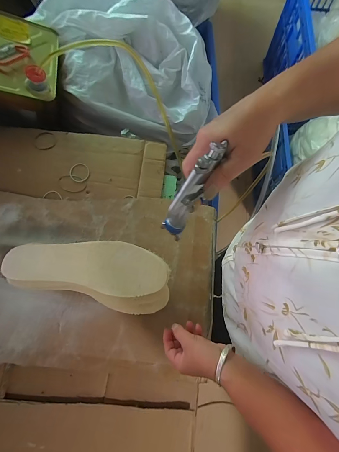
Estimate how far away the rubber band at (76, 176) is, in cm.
58.4
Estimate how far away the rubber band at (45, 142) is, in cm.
61.1
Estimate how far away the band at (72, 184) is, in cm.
58.3
